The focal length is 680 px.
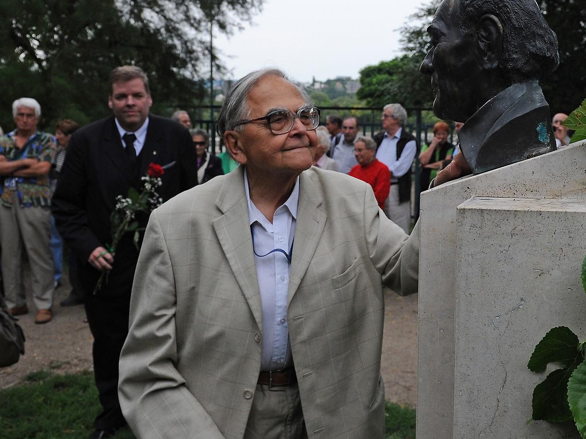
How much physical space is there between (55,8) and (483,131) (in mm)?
9405

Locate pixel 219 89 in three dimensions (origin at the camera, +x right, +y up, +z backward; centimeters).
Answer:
(-137, 242, -1257)

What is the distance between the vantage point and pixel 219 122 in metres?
2.34

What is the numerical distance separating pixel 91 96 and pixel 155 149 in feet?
21.2

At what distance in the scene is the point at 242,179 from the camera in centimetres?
235

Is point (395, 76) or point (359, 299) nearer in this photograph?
point (359, 299)

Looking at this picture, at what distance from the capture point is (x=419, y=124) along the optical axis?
32.1 feet

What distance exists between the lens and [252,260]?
2189 mm

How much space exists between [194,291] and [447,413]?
0.87 m

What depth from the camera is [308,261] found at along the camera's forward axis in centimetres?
219

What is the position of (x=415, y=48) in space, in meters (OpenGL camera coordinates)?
(2.69, 3.76, -14.74)

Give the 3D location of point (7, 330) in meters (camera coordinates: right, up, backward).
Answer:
(-1.77, -0.69, -4.23)

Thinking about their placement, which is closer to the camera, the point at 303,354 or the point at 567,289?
the point at 567,289

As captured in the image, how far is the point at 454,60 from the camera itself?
6.36 ft

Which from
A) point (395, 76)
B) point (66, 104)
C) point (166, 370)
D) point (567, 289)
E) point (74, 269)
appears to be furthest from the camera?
point (395, 76)

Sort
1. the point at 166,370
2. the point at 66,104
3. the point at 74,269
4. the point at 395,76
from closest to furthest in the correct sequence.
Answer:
the point at 166,370, the point at 74,269, the point at 66,104, the point at 395,76

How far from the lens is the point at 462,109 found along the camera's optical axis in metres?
2.01

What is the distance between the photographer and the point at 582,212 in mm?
1575

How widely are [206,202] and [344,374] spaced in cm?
74

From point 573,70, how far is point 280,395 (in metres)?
10.6

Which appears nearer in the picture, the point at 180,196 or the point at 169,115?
the point at 180,196

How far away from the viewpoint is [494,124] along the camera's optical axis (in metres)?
1.89

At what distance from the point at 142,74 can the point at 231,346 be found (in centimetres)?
240
